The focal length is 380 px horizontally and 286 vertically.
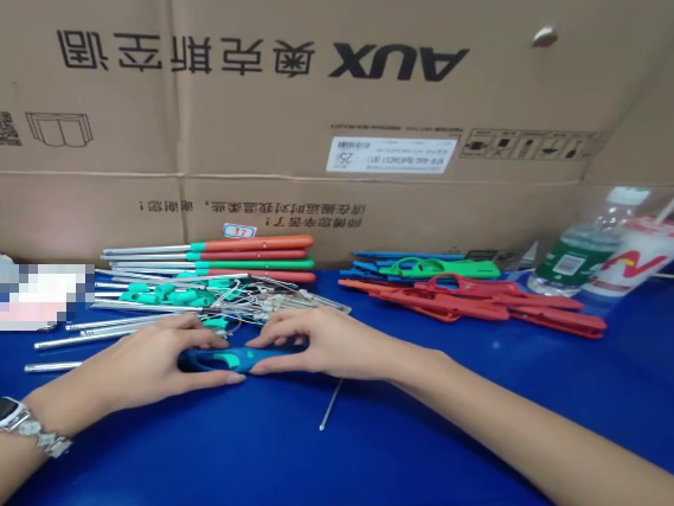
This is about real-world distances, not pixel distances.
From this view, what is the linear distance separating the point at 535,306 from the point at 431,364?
0.929 feet

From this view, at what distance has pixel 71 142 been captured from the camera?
374 mm

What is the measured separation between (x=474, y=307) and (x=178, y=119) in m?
0.43

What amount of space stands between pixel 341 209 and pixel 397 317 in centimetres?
19.6

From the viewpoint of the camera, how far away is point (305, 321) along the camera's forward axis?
1.035 ft

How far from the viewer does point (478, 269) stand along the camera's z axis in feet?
1.86

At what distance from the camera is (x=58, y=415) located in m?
0.19

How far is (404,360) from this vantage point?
292 mm

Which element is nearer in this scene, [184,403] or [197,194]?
[184,403]

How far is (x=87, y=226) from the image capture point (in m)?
0.44

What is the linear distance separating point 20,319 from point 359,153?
1.487 ft

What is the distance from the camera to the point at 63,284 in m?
0.39

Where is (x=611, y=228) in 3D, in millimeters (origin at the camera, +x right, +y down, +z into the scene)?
(322, -32, 561)

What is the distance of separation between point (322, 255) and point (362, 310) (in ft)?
0.40

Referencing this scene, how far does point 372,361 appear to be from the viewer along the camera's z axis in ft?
0.96

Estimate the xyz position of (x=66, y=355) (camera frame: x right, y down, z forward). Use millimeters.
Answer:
(-263, 131, 313)

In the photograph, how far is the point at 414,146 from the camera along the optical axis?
0.49 meters

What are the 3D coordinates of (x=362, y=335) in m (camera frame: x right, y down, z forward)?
(0.020, 0.087, 0.307)

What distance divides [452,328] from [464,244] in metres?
0.19
